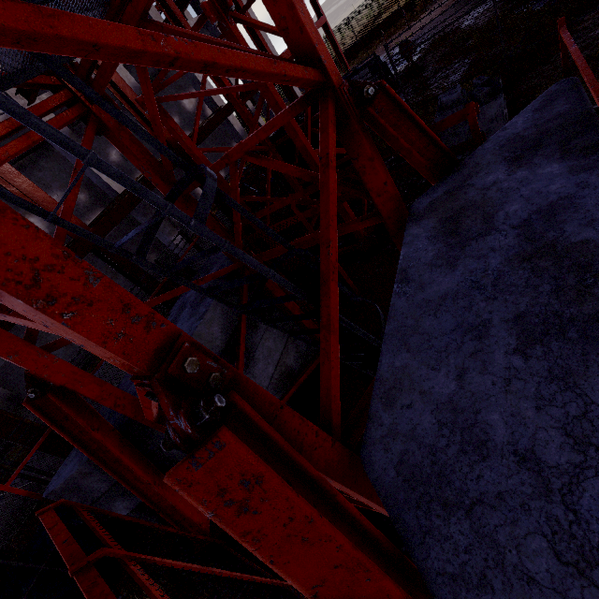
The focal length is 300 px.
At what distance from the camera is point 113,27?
1.06 metres

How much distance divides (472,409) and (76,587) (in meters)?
7.41

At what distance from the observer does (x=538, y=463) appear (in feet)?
3.82

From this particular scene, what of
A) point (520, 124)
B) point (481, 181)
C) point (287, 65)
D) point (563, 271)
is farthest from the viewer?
point (520, 124)

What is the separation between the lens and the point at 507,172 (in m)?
2.30

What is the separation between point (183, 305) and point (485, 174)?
4.24 meters

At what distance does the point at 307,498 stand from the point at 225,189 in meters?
6.95

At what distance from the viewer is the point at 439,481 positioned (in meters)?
1.32

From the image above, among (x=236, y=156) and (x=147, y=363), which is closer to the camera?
(x=147, y=363)

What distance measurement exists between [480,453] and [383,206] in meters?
2.21

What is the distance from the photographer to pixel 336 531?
0.97 metres

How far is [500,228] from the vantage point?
2.00m

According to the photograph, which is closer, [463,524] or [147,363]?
[147,363]

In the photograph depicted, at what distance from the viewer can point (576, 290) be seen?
148cm

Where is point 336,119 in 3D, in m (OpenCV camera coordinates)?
(0.29, -1.43, 2.38)

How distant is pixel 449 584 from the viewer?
110 centimetres

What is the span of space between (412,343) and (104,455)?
3.33m

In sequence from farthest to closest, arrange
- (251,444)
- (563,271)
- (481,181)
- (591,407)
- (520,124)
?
(520,124) → (481,181) → (563,271) → (591,407) → (251,444)

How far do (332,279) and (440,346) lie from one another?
0.74m

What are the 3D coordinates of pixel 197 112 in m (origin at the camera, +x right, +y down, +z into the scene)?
(-2.27, -4.17, 6.69)

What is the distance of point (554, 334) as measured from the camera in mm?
1415

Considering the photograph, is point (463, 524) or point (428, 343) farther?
point (428, 343)

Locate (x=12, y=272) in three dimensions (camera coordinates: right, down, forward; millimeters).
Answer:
(-709, -66, 741)
